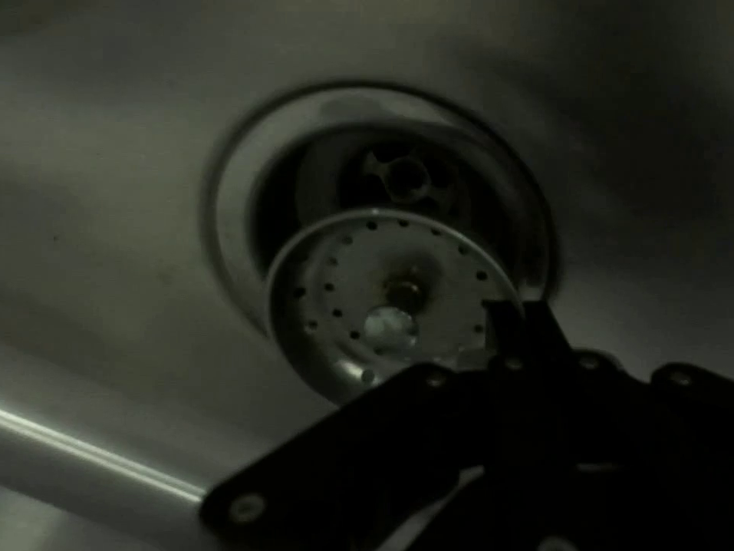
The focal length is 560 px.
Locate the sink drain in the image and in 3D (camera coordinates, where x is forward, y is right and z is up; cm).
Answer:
(238, 206), at (19.2, -4.3, 2.3)

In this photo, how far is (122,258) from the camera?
213mm

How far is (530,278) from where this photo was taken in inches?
6.99

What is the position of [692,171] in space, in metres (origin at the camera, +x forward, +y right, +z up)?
(0.147, 0.089, 0.028)

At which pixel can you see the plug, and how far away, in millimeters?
[368, 288], 177 millimeters

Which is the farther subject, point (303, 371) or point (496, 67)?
point (303, 371)

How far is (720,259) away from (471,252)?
0.244ft

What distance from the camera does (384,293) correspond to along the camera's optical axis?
0.577 feet

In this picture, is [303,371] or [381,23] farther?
[303,371]

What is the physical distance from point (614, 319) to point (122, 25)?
17.5 cm

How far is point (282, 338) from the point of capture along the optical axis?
0.188m

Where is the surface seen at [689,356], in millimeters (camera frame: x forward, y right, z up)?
(181, 108, -27)

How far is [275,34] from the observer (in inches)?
6.24

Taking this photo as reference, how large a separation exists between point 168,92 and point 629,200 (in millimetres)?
140

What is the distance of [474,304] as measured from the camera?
170mm

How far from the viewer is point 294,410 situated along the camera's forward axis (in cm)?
24.3

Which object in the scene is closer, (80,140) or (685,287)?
(685,287)

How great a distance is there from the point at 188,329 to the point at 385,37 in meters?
0.137

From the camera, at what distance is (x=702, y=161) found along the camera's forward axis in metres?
0.145
